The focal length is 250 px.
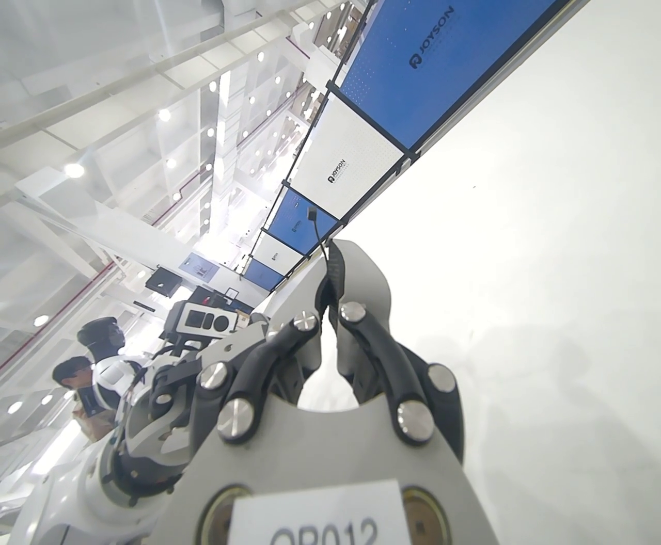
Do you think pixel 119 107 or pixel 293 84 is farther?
pixel 293 84

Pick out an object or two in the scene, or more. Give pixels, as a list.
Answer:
- zip tie [318,234]

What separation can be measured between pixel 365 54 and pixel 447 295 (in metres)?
2.388

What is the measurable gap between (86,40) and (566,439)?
8.027m

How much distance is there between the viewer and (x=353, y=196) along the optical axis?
9.981 ft

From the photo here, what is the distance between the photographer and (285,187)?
3.214 m

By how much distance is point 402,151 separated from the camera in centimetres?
242.1

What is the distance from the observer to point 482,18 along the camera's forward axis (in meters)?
1.529

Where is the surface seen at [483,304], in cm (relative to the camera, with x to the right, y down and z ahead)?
(11.6, 3.5, 18.2)

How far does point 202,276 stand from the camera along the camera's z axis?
15.764 feet

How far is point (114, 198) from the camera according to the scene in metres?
5.895

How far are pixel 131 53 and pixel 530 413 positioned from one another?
333.56 inches

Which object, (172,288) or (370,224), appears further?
(172,288)

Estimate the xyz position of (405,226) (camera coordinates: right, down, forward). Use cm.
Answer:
(11.2, -5.3, 37.2)

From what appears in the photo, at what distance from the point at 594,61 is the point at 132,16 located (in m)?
8.286

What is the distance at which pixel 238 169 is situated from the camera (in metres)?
7.948

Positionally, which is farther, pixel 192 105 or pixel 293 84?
pixel 293 84

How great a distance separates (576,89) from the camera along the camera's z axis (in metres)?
0.220
